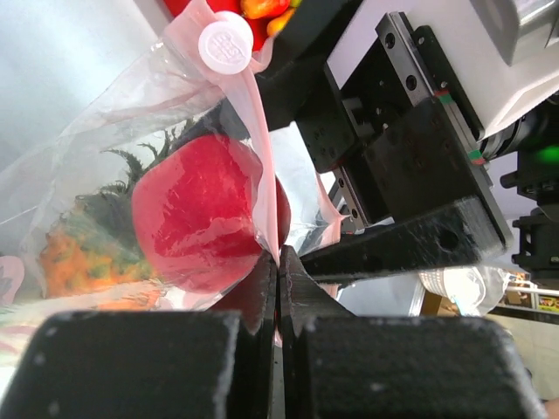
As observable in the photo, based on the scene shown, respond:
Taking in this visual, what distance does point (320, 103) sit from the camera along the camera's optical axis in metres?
0.195

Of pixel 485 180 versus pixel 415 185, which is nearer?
pixel 485 180

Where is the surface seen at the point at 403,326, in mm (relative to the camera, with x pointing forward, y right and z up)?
(34, 12, -11)

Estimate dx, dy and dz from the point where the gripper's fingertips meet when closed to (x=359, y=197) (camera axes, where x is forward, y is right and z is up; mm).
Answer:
(56, 48, 27)

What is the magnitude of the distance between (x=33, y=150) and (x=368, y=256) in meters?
0.322

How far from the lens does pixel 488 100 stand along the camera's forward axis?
12.2 cm

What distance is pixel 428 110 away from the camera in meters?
0.132

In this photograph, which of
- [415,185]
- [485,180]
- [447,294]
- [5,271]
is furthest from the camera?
[447,294]

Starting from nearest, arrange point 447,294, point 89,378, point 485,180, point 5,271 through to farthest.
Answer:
point 89,378 < point 485,180 < point 5,271 < point 447,294

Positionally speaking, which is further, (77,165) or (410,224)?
(77,165)

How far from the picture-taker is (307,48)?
0.154 meters

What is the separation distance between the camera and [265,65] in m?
0.165

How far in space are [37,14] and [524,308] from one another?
3.774 metres

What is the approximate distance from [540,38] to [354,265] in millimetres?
102

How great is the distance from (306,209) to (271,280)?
1.764ft

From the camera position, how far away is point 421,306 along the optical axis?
1.099 metres

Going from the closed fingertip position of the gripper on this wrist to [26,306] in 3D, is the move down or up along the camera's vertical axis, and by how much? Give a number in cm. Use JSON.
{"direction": "down", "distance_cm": 6.5}

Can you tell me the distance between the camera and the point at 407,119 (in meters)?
0.142

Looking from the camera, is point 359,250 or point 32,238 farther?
point 32,238

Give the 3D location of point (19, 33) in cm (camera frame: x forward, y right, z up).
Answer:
(30.7, -23.8, 16.2)

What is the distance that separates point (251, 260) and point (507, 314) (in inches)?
147.05

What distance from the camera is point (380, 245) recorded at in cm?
14.5

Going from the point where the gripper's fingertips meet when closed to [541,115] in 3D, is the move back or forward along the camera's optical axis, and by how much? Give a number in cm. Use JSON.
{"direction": "forward", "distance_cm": 3.2}

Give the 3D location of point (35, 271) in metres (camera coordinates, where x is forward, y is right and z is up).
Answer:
(0.295, -0.216, -0.052)

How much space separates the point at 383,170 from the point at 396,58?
49mm

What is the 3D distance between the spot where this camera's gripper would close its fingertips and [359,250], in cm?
3.6

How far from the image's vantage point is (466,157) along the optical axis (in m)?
0.126
